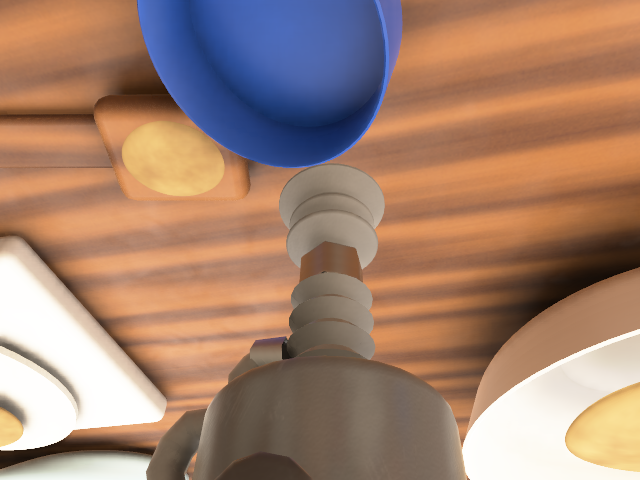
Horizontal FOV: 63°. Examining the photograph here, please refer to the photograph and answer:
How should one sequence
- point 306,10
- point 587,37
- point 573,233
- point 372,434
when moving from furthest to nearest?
1. point 573,233
2. point 587,37
3. point 306,10
4. point 372,434

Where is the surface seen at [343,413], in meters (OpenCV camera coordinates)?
(0.003, 0.021, 0.065)

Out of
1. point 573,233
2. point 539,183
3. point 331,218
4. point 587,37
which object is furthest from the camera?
point 573,233

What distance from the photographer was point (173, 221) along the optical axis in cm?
34.1

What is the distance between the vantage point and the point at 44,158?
298mm

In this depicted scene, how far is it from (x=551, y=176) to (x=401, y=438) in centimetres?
27.9

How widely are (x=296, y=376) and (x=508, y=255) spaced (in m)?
0.313

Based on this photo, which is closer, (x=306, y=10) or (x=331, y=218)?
(x=331, y=218)

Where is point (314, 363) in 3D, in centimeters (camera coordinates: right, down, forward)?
(-0.1, 1.7, 7.1)

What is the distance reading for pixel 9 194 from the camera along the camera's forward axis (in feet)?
1.078

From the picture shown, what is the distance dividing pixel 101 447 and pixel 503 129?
0.543 m

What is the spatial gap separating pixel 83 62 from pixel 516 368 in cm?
29.7

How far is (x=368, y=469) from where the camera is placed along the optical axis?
61mm

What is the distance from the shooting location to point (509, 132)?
287mm

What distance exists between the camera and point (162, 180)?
285mm

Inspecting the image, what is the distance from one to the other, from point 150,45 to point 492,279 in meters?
0.269

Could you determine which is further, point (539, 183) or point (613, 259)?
point (613, 259)

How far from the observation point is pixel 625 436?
1.164 feet

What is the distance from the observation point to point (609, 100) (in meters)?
0.272

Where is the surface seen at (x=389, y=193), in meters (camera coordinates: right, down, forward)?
(0.042, -0.028, 0.319)

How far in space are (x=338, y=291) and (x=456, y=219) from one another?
0.250 metres

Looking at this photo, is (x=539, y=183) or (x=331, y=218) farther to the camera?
(x=539, y=183)

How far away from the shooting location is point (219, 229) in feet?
1.131
